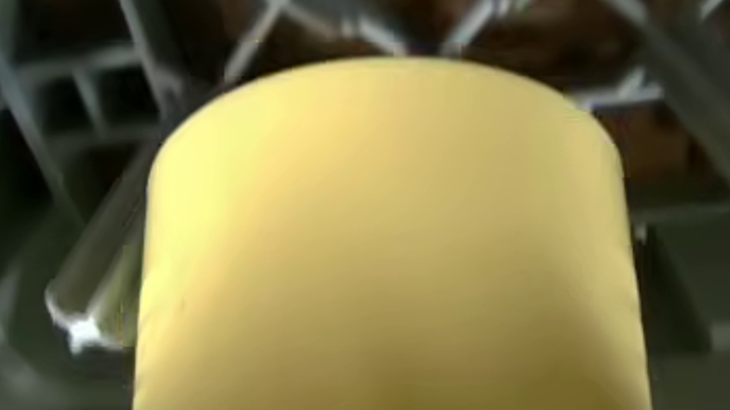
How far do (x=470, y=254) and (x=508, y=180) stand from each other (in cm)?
1.0

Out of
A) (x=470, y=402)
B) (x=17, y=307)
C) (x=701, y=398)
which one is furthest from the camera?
(x=17, y=307)

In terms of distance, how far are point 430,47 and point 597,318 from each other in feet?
0.329

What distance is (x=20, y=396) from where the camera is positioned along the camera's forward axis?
0.155 m

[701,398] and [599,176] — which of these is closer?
[599,176]

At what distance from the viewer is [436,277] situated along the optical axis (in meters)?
0.070

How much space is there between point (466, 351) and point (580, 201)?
25 millimetres

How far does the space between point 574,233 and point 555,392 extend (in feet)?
0.062

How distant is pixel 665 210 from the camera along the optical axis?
0.572ft

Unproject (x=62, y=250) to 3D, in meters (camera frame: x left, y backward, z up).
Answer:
(0.075, -0.174, -0.011)

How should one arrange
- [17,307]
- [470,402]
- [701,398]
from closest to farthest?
[470,402], [701,398], [17,307]

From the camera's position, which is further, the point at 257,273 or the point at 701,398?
the point at 701,398

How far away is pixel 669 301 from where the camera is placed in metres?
0.156

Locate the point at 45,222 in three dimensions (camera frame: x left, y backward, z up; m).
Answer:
(0.079, -0.173, -0.005)

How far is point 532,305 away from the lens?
71 mm

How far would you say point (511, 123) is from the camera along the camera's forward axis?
0.257ft

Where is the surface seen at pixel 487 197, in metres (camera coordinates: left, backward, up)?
(-0.013, -0.074, 0.001)

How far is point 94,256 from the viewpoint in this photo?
0.356 feet

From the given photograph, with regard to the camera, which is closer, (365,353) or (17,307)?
(365,353)

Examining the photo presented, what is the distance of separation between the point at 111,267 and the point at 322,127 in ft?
0.160

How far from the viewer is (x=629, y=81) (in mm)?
160

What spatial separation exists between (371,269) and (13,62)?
0.128 meters

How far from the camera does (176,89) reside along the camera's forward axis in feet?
0.528
